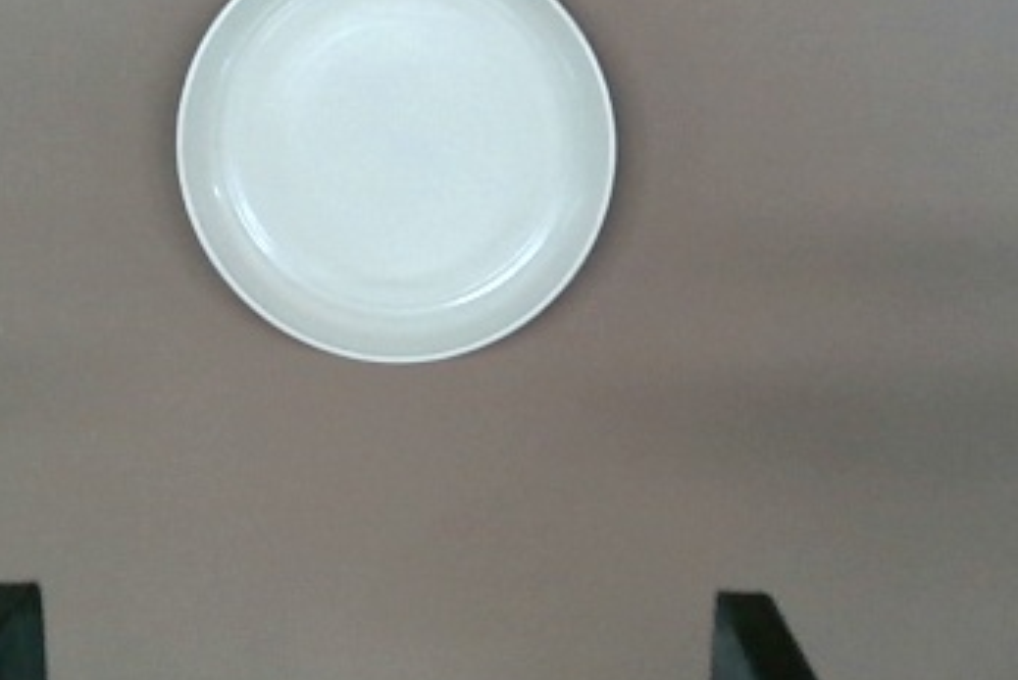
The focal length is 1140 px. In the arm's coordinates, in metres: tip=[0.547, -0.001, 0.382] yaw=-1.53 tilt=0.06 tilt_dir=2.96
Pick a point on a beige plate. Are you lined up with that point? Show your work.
Beige plate: at (395, 148)
Going straight down, the gripper lands at: (443, 184)
Gap right in the image ~ -0.022 m
Gap up in the image ~ 0.018 m
Image right, in the arm's axes = (cos(yaw), sin(yaw)) = (cos(-1.53), sin(-1.53)) = (0.041, -0.999)
Image up, in the arm's axes = (-sin(yaw), cos(yaw)) = (0.999, 0.041)
Move = gap right * image right + gap up * image up = -0.022 * (0.041, -0.999) + 0.018 * (0.999, 0.041) = (0.017, 0.023) m
Target = tip + move = (0.547, -0.001) + (0.017, 0.023) = (0.564, 0.022) m
Distance to move = sqrt(0.017**2 + 0.023**2) = 0.029 m
Lined up (within 0.02 m)? 0.029 >= 0.02, so no
